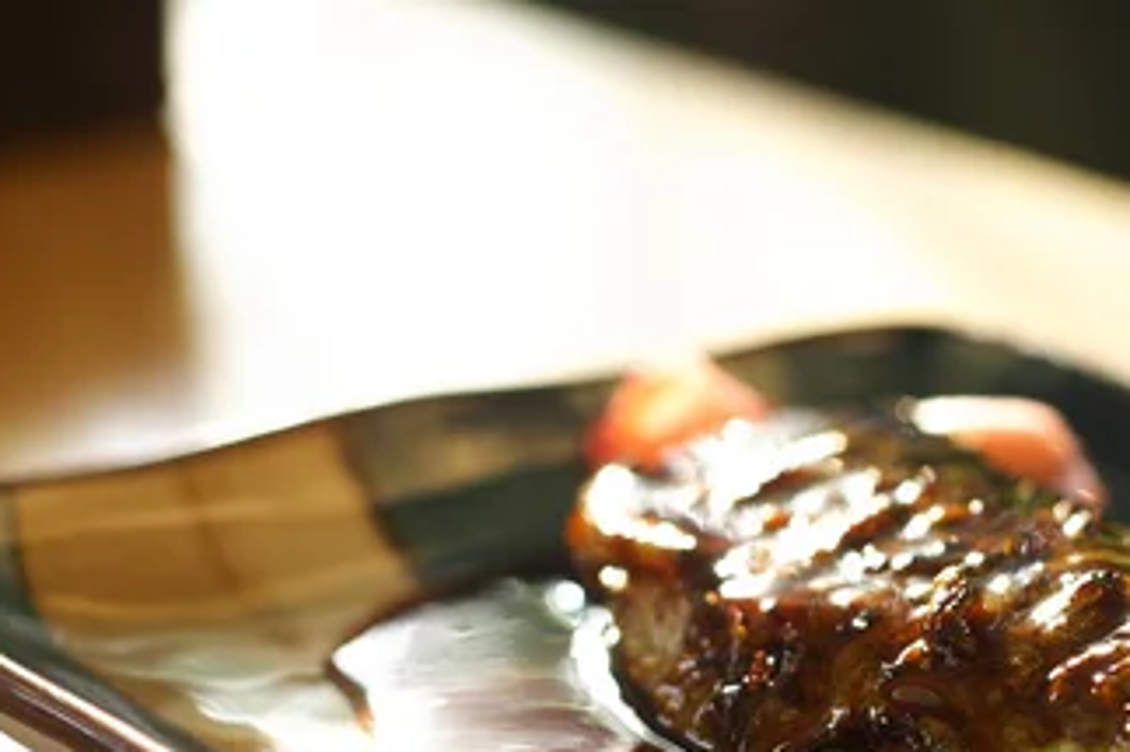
the tomato slice at (669,410) depth (m): 0.622
camera distance point (816,358) minus point (886,732) (m): 0.150
point (911,348) compared to point (1107,652), nearer: point (1107,652)
